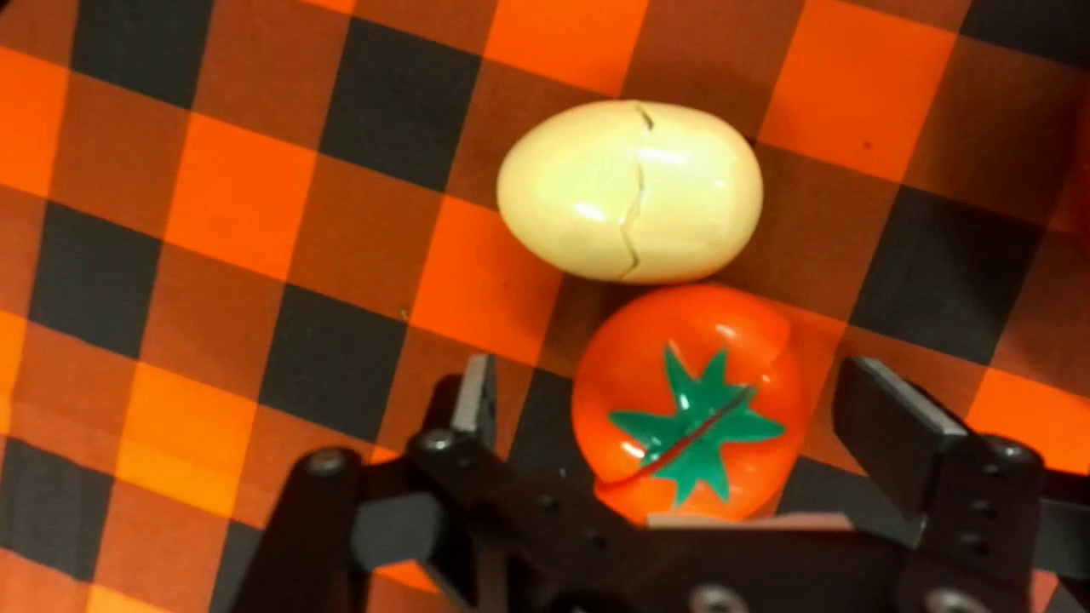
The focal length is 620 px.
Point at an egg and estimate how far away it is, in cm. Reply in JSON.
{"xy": [631, 191], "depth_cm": 14.0}
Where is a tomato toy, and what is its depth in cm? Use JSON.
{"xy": [691, 403], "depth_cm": 14.4}
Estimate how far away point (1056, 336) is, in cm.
17.0
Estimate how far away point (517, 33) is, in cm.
17.4
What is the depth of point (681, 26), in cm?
16.9
